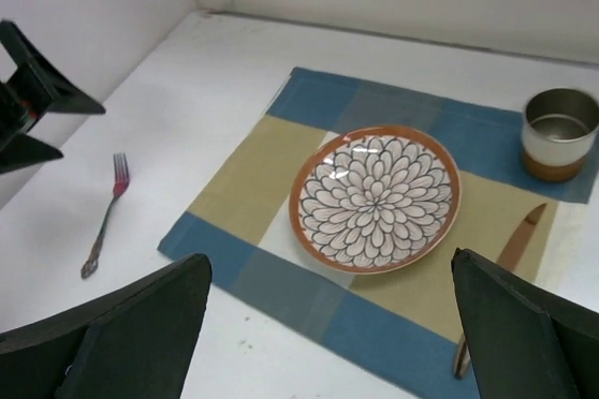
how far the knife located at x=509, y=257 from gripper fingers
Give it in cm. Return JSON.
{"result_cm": 35.1}

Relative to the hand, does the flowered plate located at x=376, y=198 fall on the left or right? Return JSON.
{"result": "right"}

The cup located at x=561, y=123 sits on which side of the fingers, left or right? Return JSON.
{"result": "right"}

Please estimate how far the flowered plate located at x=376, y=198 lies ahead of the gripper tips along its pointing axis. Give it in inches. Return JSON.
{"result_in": 10.4}

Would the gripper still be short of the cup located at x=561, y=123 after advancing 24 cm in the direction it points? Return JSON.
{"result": true}

